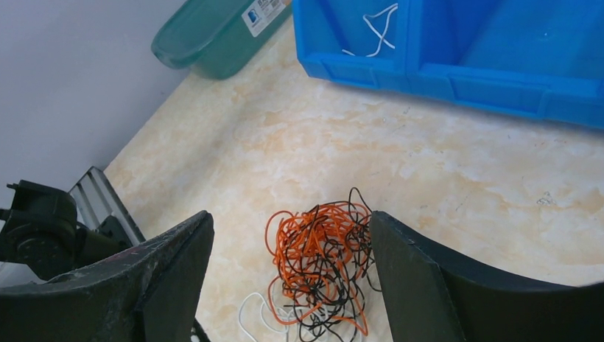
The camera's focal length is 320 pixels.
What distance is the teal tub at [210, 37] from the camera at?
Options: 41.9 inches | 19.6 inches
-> 19.6 inches
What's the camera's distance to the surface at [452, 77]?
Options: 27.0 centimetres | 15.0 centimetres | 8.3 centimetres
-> 27.0 centimetres
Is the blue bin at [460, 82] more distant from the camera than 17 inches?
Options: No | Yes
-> No
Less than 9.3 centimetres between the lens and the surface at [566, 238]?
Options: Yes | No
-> No
